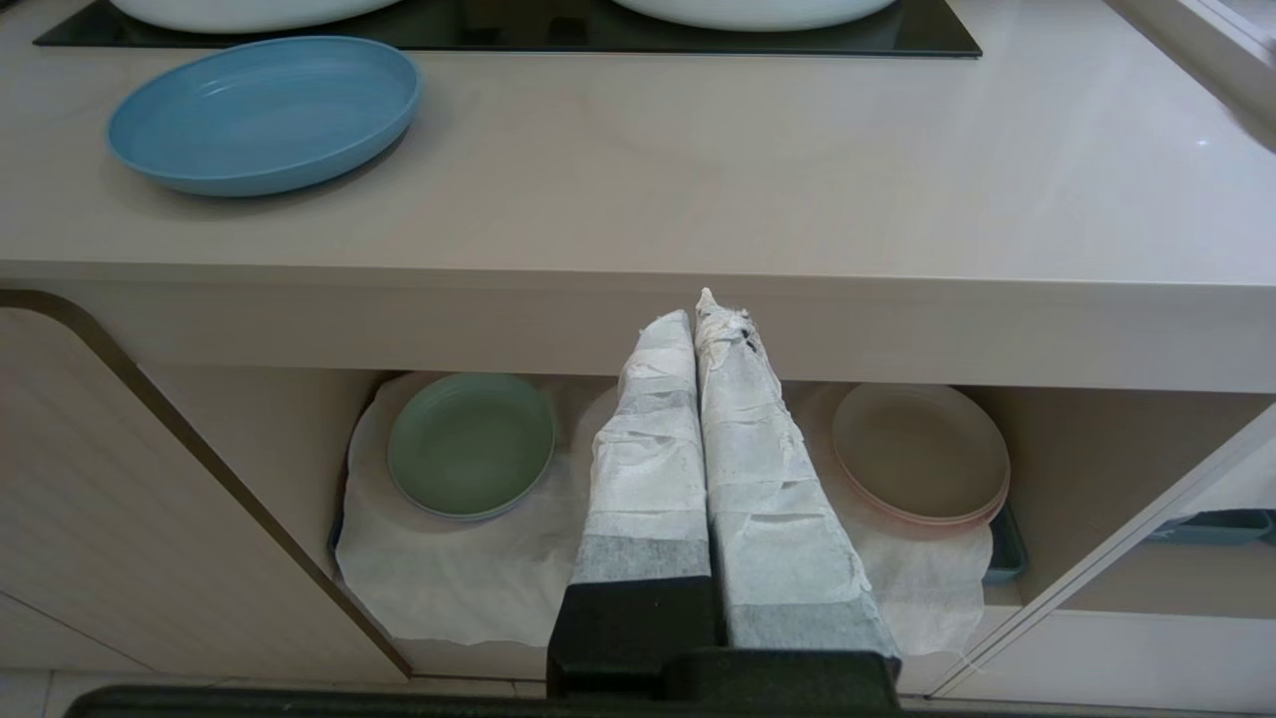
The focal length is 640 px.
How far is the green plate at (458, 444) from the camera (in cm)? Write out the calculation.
Physical span ~ 19.3 cm
Edge pixels: (388, 441), (553, 449)
Span in pixels = sqrt((553 - 388)**2 + (449 - 441)**2) = 165 px
Distance from the camera = focal length * physical span / span in pixels = 640 * 19.3 / 165 = 74.9 cm
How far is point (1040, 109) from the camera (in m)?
0.443
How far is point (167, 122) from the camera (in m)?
0.427
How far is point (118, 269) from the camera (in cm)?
34.1
